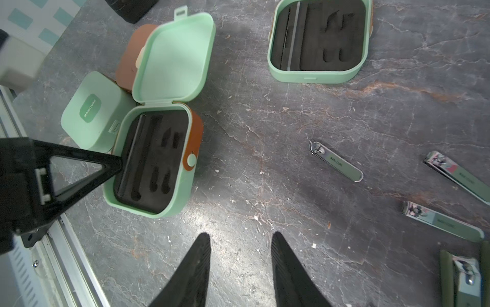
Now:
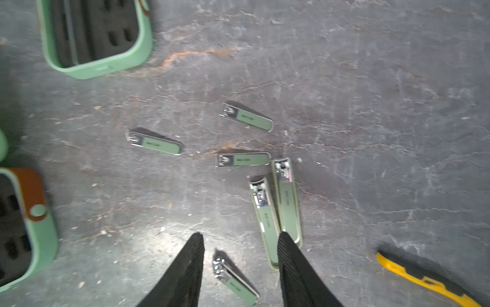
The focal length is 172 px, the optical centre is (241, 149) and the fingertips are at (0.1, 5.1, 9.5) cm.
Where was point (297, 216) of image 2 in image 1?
out of view
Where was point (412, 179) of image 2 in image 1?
out of view
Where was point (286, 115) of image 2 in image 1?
out of view
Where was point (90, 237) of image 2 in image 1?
[243, 216]
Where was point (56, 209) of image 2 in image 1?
[224, 178]
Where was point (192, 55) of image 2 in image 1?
[401, 89]
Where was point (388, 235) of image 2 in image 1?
out of view
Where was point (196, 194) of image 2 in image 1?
[363, 230]
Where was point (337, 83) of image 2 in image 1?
out of view
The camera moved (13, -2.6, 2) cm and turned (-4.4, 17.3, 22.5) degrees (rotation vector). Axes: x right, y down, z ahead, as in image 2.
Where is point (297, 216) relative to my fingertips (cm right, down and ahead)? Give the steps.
In image 1: out of view, so can't triangulate
Estimated depth ≈ 17.3 cm
Right of the camera ≈ 5.7 cm
Down from the camera ≈ 6.3 cm
From the fingertips = (right, down, depth) − fingertips = (5.7, 6.3, 17.3) − (0.1, 5.1, 9.5) = (5.6, 1.2, 7.8) cm
Between the fingers? no
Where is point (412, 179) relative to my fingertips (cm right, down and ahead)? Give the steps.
In image 1: out of view, so can't triangulate
Estimated depth ≈ 17.9 cm
Right of the camera ≈ 17.9 cm
Down from the camera ≈ 2.9 cm
From the fingertips = (right, down, depth) − fingertips = (17.9, 2.9, 17.9) − (0.1, 5.1, 9.5) = (17.8, -2.2, 8.4) cm
Between the fingers? no
